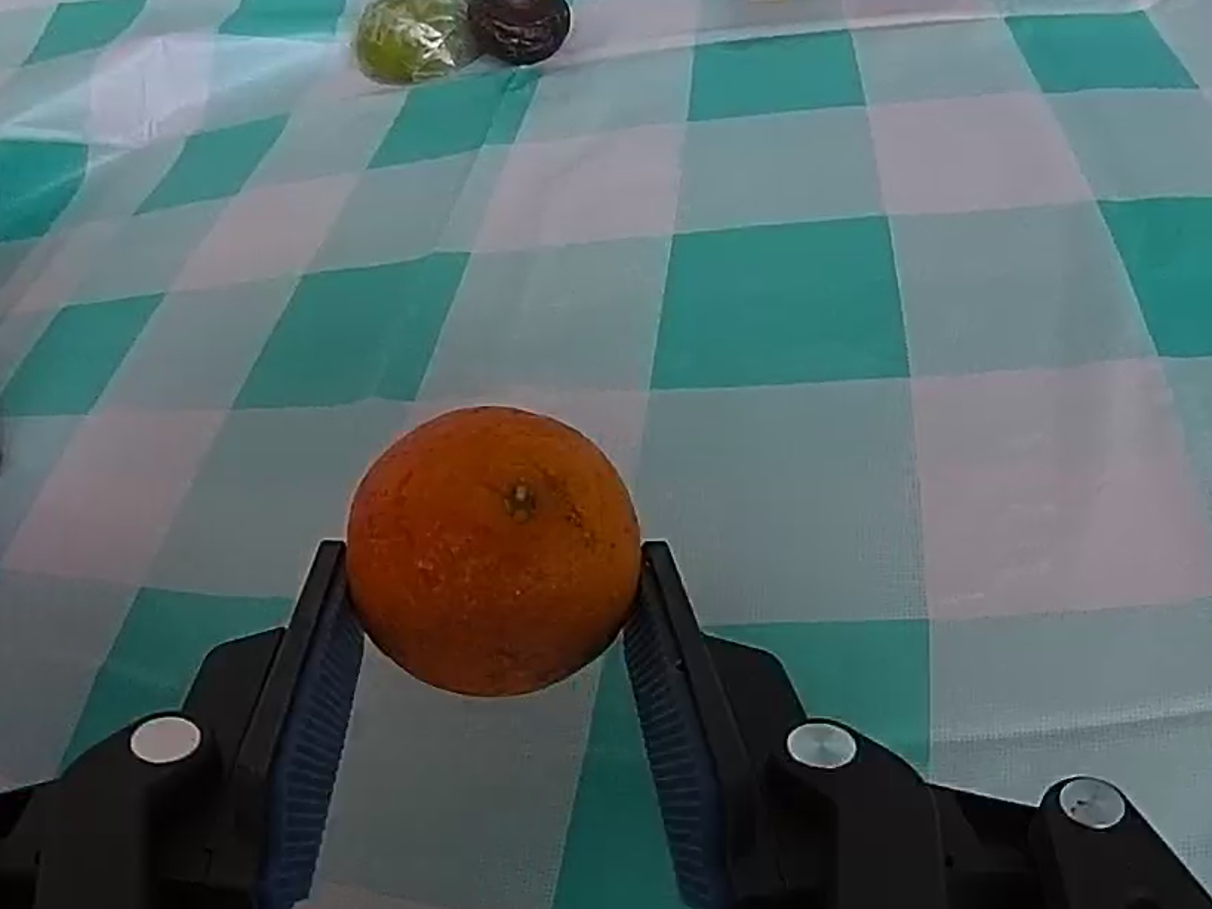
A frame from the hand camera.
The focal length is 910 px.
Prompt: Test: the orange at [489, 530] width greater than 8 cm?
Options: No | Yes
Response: No

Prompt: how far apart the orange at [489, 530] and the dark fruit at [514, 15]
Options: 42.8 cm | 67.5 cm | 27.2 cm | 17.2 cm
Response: 27.2 cm

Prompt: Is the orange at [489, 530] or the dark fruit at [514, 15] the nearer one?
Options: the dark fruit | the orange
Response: the orange

